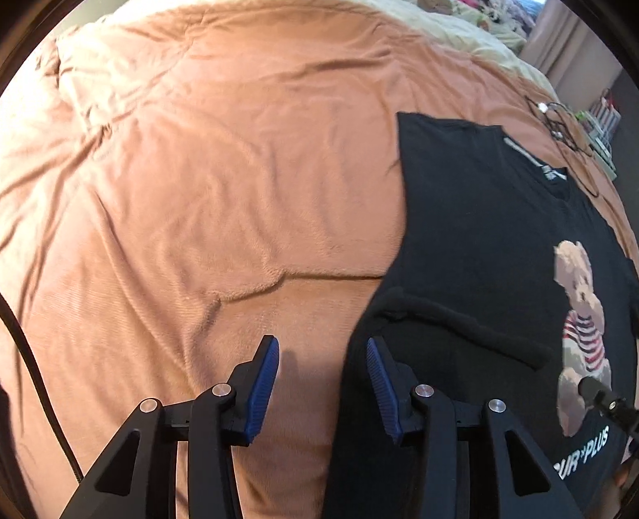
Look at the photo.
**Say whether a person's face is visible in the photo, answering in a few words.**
No, none is visible.

**So how far away from us is the point at (511, 214) in this picture? Use a full sentence.**
The distance from the camera to the point at (511, 214) comes out to 19 cm.

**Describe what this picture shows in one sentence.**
A black shirt with a teddy bear print lies on a peach-orange blanket, with black gripper jaws reaching in from the bottom of the view.

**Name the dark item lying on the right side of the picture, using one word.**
Shirt

**hey which is further back, the point at (362, 255) or the point at (520, 209)
Use a full sentence.**
Of the point at (362, 255) and the point at (520, 209), the one with the larger depth is the point at (520, 209).

**Can you tell how far the orange bedspread at (220, 187) is from the camera? Use a full sentence.**
Relative to the camera, the orange bedspread at (220, 187) sits at a depth of 17 cm.

**Check which of the point at (429, 90) and the black T-shirt at (475, 236) is farther from the camera. Use a full sentence.**
Measured from the camera, the farther of the point at (429, 90) and the black T-shirt at (475, 236) is the point at (429, 90).

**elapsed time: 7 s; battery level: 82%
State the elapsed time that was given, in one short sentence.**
The elapsed time is 7 s.

